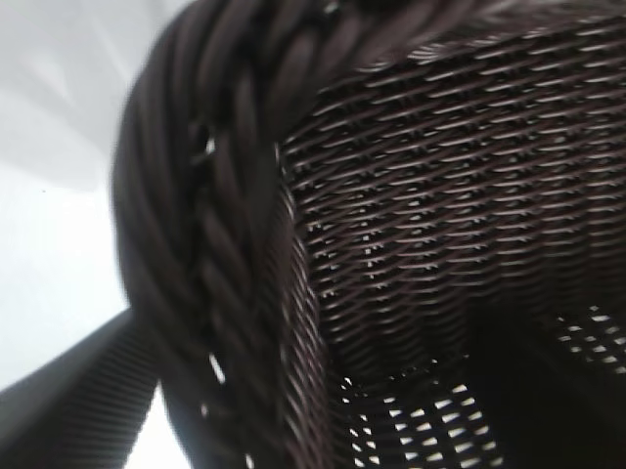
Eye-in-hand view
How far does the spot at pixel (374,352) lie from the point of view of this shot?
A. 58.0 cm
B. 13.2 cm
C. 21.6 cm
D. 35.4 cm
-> C.
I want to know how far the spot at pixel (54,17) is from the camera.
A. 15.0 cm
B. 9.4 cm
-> A.
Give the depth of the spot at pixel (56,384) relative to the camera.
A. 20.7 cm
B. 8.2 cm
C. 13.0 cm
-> B.
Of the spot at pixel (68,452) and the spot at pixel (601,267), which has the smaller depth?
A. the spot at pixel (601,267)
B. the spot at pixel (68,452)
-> B.
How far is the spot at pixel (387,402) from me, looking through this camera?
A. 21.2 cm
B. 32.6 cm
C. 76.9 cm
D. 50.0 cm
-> A.
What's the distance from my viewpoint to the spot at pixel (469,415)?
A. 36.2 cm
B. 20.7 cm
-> B.
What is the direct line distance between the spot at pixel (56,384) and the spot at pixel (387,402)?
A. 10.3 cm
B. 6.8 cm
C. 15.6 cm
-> C.
